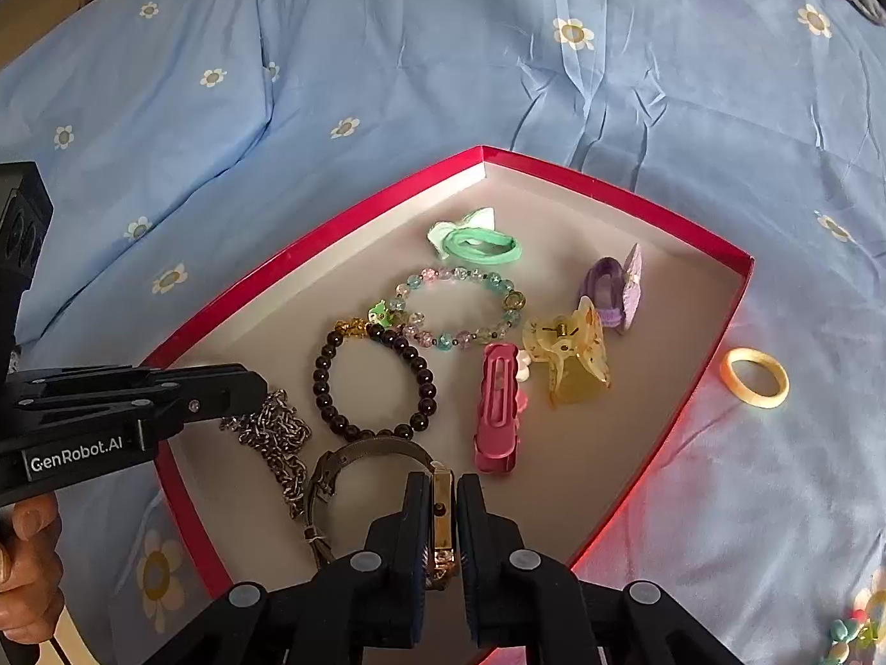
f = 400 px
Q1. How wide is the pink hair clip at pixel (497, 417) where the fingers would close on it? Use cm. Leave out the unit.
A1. 1.7

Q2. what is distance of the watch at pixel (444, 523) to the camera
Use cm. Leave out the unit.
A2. 11.5

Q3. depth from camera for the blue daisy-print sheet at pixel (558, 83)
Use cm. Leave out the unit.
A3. 31.9

